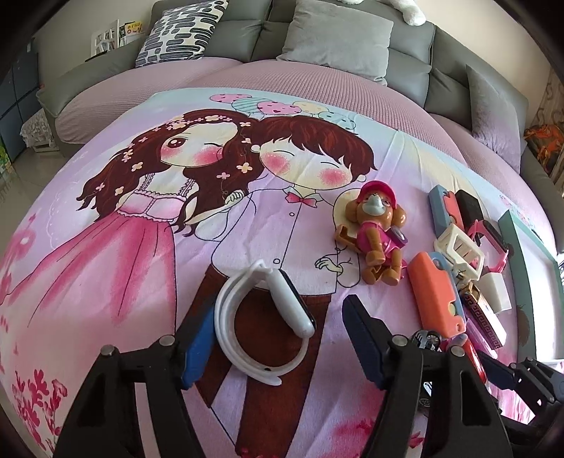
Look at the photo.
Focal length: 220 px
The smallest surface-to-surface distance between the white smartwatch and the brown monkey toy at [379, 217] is 51 mm.
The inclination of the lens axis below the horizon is 52 deg.
